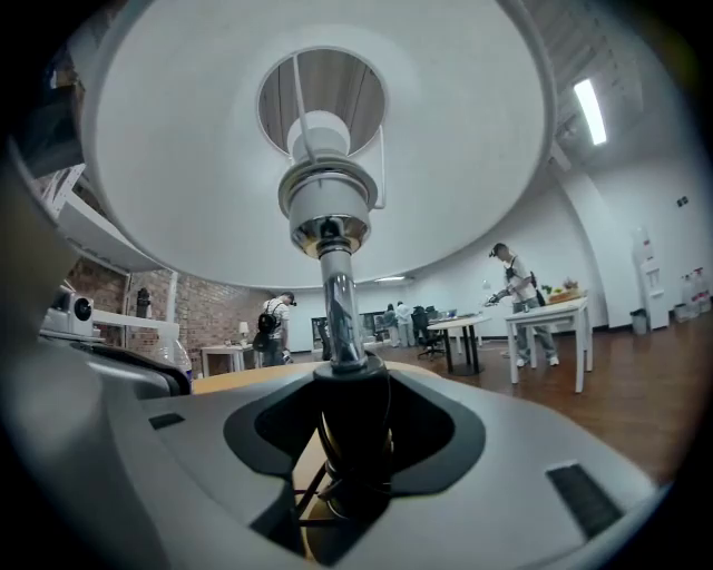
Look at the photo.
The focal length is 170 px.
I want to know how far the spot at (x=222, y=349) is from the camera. Approx. 1.67 m.
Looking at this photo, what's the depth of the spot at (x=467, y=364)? Approx. 2.07 m.
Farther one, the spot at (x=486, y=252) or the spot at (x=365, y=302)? The spot at (x=365, y=302).
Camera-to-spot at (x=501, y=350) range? Approx. 2.22 m.
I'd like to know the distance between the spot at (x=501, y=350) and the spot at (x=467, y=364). Approx. 0.86 m.
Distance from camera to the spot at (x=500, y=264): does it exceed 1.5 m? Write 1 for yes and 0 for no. 1
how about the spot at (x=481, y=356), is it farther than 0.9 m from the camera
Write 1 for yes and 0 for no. 1
